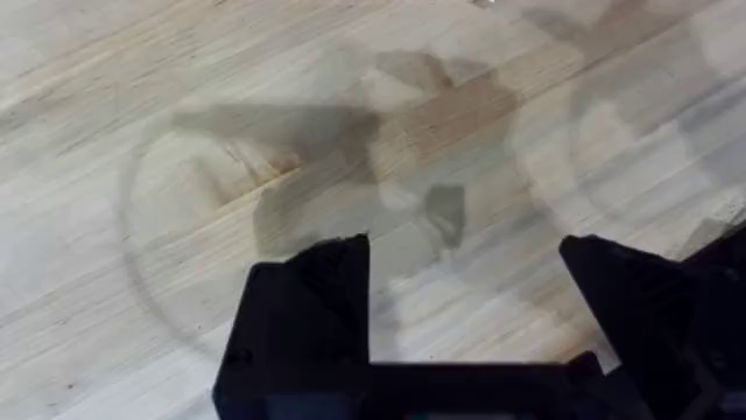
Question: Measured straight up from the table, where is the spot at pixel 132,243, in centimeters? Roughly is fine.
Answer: 0

